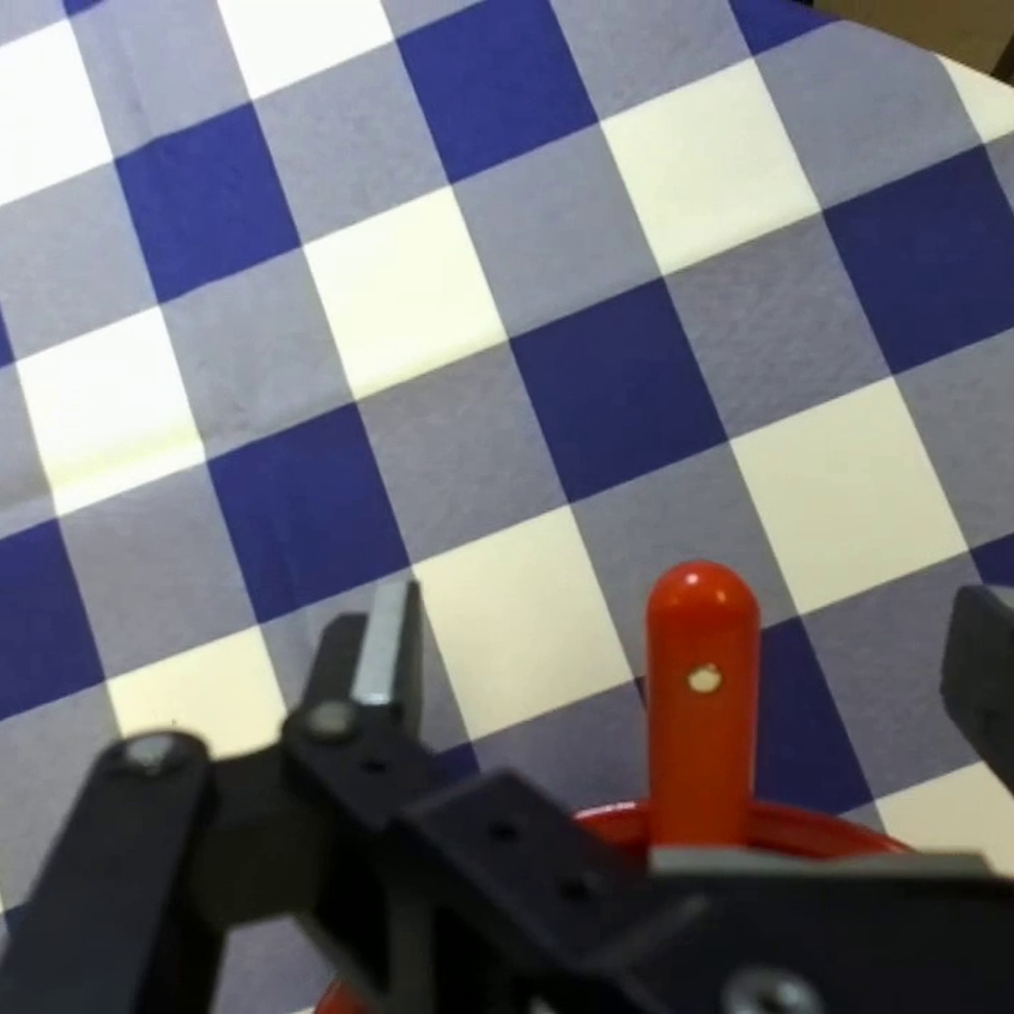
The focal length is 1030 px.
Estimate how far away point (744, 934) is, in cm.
7.8
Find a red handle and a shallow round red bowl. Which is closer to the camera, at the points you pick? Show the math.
Red handle: pixel (703, 624), depth ≈ 16.1 cm
Shallow round red bowl: pixel (797, 833), depth ≈ 18.2 cm
Comparison: 16.1 < 18.2
Closer to the camera: red handle
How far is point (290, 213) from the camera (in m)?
0.269
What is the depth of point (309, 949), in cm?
24.5
